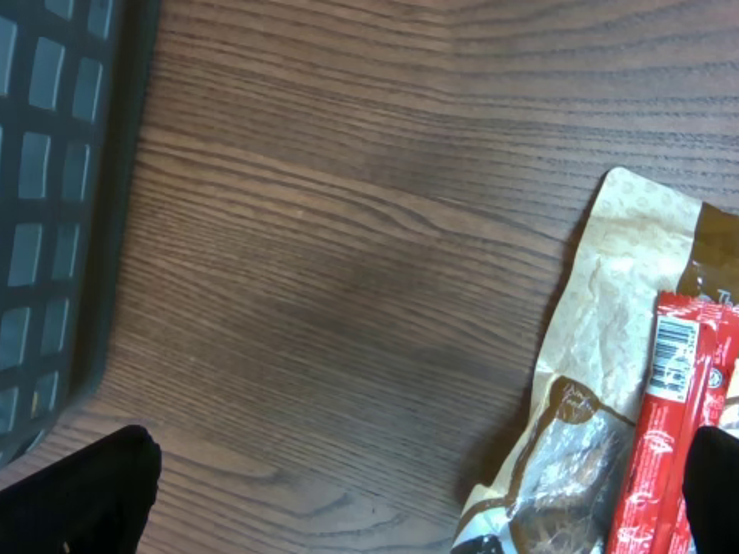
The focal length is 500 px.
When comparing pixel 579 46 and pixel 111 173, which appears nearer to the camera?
pixel 579 46

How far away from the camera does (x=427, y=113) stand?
0.245 meters

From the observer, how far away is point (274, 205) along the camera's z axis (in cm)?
27.0

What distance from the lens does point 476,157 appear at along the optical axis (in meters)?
0.240

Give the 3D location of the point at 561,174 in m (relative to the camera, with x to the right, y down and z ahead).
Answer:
(0.091, -0.049, 0.231)

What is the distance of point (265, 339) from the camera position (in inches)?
10.97

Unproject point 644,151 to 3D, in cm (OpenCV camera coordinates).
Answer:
(12.7, -5.8, 22.0)

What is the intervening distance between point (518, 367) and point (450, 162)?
0.107 metres

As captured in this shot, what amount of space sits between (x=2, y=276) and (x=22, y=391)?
5.9 cm

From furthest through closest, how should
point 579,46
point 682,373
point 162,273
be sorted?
point 162,273 → point 579,46 → point 682,373

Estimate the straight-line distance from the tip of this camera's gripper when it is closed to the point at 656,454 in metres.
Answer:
0.155

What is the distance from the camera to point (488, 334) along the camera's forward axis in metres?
0.246

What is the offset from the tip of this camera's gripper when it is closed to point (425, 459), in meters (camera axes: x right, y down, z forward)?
(0.022, 0.062, 0.166)

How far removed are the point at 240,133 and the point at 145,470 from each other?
0.686 feet

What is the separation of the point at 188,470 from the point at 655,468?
0.815ft

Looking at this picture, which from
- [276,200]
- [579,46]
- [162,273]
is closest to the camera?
[579,46]

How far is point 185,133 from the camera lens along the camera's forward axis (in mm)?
280

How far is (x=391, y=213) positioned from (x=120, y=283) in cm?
16.4

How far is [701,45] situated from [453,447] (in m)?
0.223

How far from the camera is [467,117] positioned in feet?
0.788

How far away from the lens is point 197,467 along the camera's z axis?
0.298 meters

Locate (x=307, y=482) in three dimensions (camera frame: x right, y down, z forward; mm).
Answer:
(-34, 114, 280)

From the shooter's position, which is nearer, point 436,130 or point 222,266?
point 436,130

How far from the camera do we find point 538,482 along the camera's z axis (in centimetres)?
22.4

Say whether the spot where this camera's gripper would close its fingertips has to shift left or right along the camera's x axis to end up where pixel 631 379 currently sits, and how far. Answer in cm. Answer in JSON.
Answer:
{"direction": "right", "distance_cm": 10.5}

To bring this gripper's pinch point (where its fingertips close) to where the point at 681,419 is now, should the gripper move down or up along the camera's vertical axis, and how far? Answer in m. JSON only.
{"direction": "down", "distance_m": 0.024}
